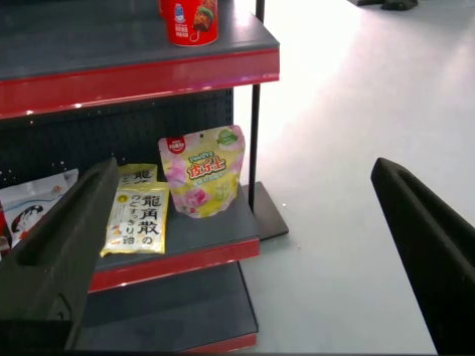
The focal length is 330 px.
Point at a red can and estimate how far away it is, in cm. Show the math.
Location: (189, 14)
Edges: (166, 23), (217, 23)
Apparent size = 217 - 166 = 51 px
True size ≈ 6.2 cm
Distance from the camera = focal length × true size / apparent size = 330 × 6.2 / 51 = 40.1 cm
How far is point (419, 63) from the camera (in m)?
2.46
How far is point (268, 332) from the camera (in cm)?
112.0
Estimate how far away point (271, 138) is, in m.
1.85
